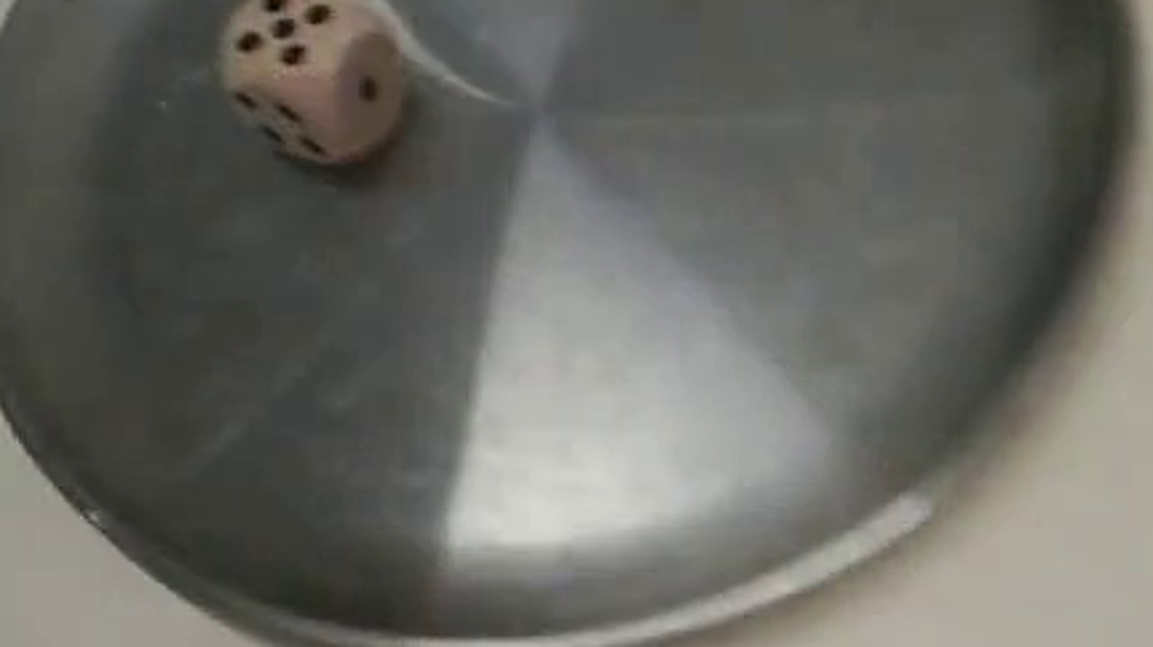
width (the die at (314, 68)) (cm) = 4.3
